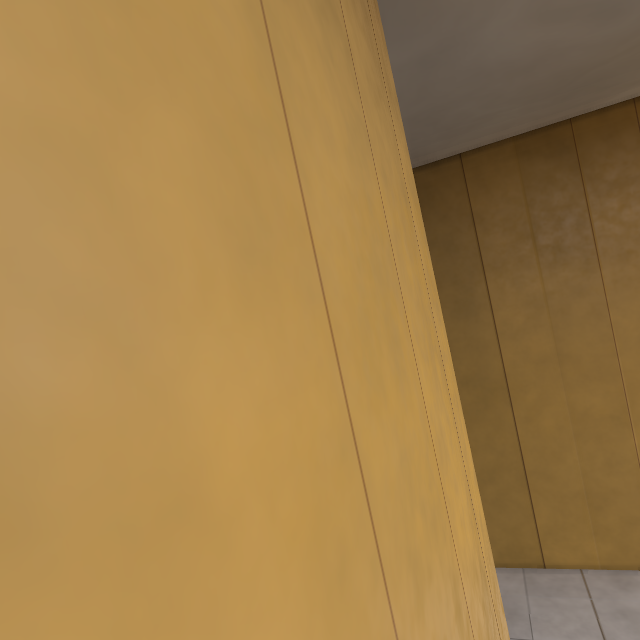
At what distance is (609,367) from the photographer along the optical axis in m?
2.278

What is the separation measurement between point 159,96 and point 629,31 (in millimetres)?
1942

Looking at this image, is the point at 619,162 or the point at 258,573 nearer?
the point at 258,573

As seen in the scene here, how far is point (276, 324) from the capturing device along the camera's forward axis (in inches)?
8.12

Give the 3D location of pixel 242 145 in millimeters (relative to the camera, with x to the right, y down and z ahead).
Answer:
(-38, -85, 209)

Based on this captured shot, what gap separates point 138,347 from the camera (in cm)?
12.4

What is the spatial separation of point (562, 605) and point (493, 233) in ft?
6.508

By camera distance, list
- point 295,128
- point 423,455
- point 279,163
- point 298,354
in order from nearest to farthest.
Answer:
point 298,354 → point 279,163 → point 295,128 → point 423,455

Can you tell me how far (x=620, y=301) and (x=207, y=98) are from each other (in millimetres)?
2609

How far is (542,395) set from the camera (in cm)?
240.5

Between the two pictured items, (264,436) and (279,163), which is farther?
(279,163)

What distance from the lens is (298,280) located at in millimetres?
241

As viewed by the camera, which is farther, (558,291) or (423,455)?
(558,291)

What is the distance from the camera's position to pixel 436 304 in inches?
35.07

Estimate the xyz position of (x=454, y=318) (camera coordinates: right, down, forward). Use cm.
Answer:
(79.6, -0.9, 253.2)

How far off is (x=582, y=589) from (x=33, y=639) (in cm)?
296.0

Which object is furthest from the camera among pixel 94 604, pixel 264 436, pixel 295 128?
pixel 295 128

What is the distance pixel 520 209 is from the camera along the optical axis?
235.6 centimetres

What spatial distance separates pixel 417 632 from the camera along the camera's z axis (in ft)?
1.063

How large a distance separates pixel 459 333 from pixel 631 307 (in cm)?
86.2

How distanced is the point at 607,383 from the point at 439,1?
206.7 centimetres

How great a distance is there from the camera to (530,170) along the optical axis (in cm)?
232.1

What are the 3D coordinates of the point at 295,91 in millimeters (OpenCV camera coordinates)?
(-17, -161, 300)
